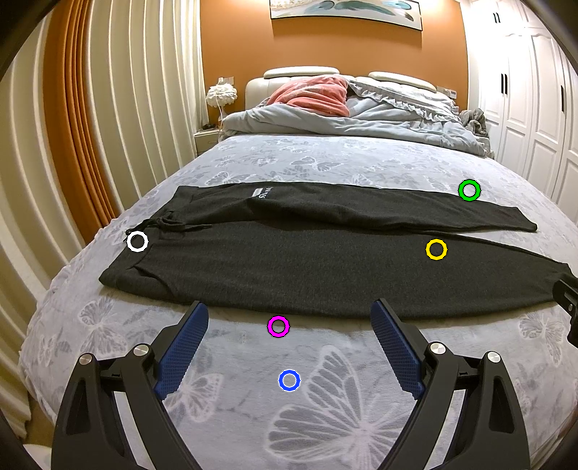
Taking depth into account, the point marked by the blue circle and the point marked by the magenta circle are 57 mm apart.
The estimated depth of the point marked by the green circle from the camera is 460 mm.
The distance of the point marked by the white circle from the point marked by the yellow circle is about 474 mm.
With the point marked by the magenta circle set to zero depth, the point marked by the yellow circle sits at 69 mm.
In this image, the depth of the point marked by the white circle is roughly 318 mm.
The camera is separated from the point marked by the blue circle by 161 mm.
